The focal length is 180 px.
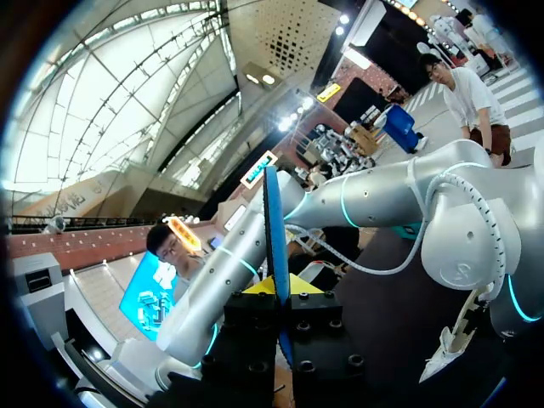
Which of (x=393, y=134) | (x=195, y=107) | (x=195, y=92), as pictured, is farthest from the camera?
(x=195, y=107)

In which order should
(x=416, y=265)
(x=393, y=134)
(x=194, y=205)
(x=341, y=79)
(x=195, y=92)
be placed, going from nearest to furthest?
(x=416, y=265), (x=393, y=134), (x=195, y=92), (x=341, y=79), (x=194, y=205)

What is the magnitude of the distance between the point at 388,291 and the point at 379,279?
0.313 ft

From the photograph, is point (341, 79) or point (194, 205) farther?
point (194, 205)

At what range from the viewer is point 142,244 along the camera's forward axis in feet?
9.84

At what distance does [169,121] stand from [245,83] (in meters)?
3.37

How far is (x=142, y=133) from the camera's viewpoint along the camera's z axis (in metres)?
3.46

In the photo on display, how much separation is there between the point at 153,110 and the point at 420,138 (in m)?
6.23

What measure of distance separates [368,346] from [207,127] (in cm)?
701.0

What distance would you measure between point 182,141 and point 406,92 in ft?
28.06

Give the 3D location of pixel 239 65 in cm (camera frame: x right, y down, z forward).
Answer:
(-157.2, -504.4, 466.4)

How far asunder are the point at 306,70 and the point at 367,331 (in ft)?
24.11

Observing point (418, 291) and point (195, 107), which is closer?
point (418, 291)

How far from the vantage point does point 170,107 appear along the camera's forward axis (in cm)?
373.3

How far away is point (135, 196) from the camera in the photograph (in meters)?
4.23

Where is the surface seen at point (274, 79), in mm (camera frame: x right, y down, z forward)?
(-374, -4938, 5517)

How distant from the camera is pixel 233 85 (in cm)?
532.1

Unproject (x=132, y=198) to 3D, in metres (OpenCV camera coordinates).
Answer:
(-4.751, -0.333, 4.105)

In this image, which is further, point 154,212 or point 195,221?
point 195,221

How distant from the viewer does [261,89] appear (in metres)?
5.79

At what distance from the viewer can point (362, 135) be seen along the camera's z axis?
4771 mm

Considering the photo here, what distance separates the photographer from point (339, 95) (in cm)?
557.0

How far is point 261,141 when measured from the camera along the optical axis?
7.25 m
